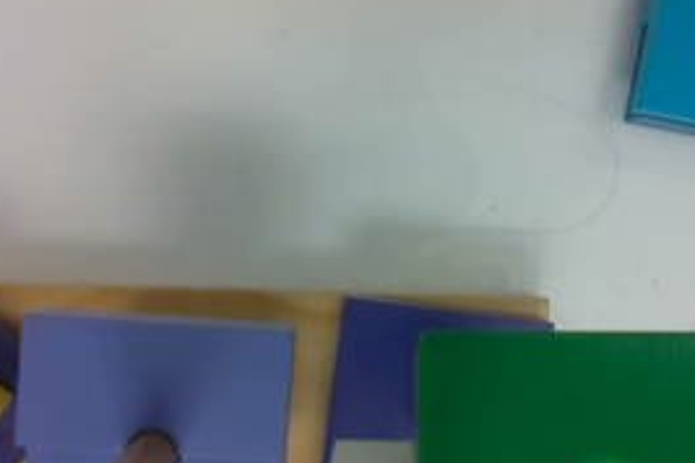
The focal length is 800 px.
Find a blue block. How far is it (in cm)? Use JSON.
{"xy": [105, 378], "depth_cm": 23.3}
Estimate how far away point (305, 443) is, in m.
0.310
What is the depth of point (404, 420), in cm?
29.8
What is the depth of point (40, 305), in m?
0.301
